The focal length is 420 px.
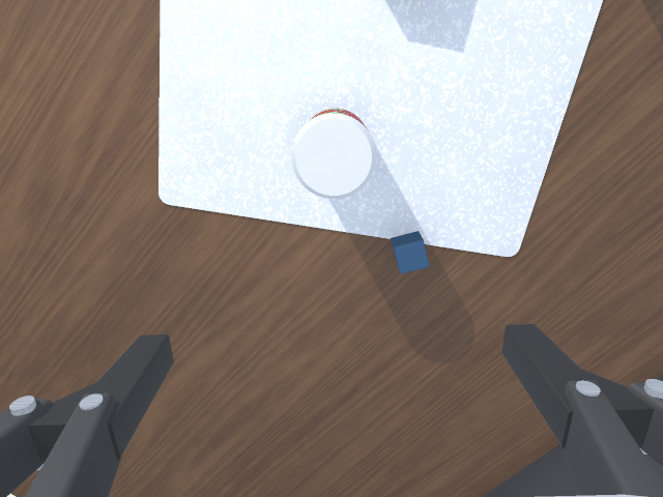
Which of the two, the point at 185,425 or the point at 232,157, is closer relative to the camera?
the point at 232,157

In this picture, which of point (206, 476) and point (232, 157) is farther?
point (206, 476)

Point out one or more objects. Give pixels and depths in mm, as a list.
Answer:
- can [334,154]: 361 mm
- block [409,252]: 472 mm

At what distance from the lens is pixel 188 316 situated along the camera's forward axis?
1.803 ft

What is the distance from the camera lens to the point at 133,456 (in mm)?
637

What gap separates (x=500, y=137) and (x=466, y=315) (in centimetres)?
22.3

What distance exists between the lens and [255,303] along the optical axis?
0.541 meters

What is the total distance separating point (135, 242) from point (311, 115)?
0.265 meters

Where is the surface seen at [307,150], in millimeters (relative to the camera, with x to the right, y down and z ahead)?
(-21, -84, 361)

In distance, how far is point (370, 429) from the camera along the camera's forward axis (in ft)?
1.997

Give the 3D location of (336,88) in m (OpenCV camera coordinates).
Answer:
(0.005, -0.170, 0.445)

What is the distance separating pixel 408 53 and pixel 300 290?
0.297 meters

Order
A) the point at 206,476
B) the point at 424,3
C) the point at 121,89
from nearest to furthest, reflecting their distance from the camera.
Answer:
1. the point at 424,3
2. the point at 121,89
3. the point at 206,476

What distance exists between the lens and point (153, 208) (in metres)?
0.499

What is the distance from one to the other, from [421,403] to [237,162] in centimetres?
40.8

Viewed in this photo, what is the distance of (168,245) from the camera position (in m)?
0.515

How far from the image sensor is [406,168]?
47.3 centimetres

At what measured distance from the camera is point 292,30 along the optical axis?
42.7 centimetres
